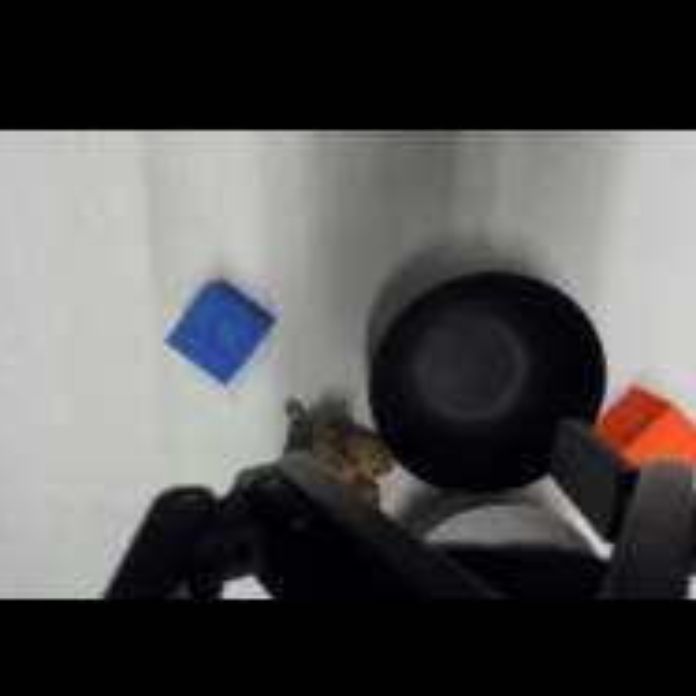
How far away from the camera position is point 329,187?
370 millimetres

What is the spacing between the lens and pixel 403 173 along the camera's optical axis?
1.207 feet

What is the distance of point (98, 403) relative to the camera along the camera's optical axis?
0.403 metres

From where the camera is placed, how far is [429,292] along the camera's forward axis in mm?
320

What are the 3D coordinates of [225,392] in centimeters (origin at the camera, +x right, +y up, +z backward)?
(-11.1, -4.0, -40.2)

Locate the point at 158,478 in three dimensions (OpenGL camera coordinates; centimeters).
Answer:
(-17.9, -12.4, -41.8)

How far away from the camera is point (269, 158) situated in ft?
1.197

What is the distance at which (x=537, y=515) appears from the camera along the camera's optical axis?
16.16 inches

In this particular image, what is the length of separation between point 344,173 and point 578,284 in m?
0.217

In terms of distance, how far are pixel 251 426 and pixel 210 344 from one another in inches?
3.96

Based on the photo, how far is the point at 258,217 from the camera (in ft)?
1.227

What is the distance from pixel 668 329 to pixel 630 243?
8.4 cm

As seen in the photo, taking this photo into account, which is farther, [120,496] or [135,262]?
[120,496]

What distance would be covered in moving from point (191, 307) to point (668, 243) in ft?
1.276

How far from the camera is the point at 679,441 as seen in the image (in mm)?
374

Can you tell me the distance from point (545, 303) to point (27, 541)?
1.713 ft

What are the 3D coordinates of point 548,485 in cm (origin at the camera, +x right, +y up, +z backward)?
(19.1, -13.1, -42.3)

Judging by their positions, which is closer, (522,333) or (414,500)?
(522,333)

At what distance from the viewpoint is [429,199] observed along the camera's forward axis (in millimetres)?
372

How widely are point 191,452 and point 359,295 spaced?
212 millimetres
